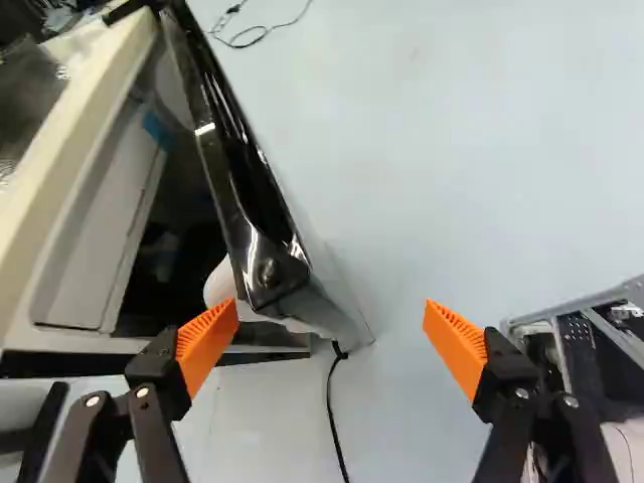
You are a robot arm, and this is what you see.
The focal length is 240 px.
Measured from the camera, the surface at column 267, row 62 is 64.2 in away.
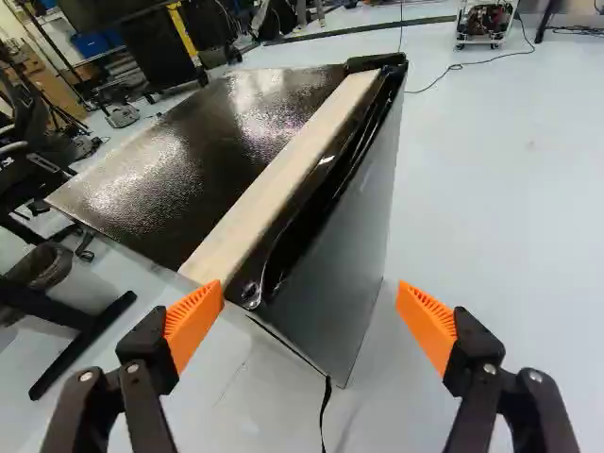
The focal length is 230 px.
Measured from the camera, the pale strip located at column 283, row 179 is 9.4 in away.
